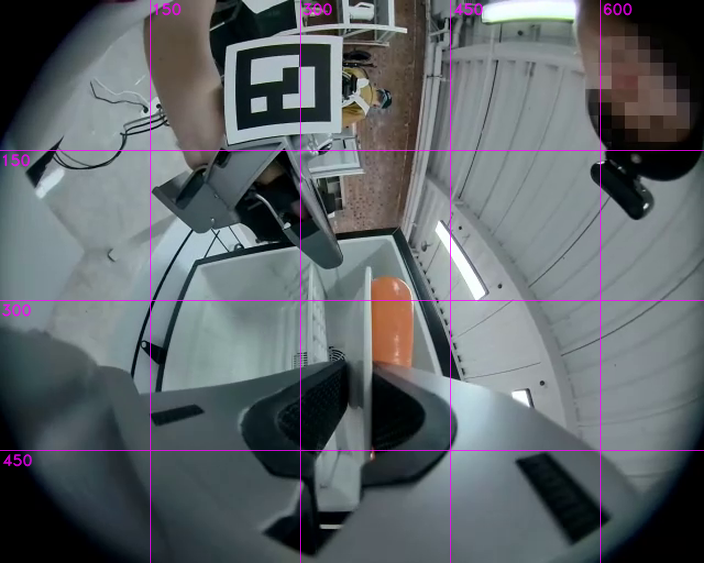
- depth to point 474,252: 6.3 feet
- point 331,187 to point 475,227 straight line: 7.4 feet
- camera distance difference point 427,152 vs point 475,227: 1.0 feet
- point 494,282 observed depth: 5.4 feet
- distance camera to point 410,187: 8.5 feet
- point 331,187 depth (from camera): 8.6 feet
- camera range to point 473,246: 6.3 feet
